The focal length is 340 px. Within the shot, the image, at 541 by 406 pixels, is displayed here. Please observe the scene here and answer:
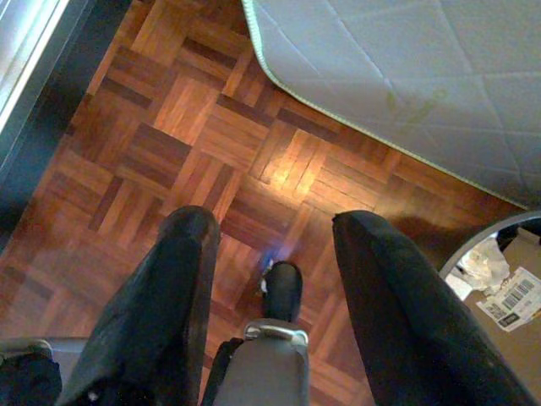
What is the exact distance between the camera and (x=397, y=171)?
0.645 m

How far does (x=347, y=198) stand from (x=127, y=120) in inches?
18.92

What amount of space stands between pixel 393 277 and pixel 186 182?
25.93 inches

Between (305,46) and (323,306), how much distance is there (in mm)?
462

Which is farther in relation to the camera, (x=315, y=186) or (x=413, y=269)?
(x=315, y=186)

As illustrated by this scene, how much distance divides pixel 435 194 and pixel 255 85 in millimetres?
408

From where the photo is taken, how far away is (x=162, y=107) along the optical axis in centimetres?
70.8

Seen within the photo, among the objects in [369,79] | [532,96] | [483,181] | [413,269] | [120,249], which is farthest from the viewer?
[120,249]

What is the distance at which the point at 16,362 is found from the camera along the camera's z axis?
0.372 meters

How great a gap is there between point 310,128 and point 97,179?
0.454 m

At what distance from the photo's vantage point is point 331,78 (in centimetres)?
50.4

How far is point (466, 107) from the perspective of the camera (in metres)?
0.395

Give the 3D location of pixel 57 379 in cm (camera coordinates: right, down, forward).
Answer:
(-23.0, 19.9, 37.3)

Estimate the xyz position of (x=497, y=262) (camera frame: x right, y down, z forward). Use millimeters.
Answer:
(335, 95, 493)

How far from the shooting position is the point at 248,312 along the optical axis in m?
0.673

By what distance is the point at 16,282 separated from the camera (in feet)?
2.383

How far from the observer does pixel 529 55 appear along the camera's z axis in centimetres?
27.6

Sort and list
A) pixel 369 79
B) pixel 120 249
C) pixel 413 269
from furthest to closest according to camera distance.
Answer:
pixel 120 249, pixel 369 79, pixel 413 269

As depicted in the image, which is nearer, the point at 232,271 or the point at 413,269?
the point at 413,269

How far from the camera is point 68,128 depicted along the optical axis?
72.9cm

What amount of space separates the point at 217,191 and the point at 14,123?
0.391m

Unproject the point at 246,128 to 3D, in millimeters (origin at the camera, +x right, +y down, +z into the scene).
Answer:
(-43, -137, 684)

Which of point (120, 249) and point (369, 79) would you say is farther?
point (120, 249)
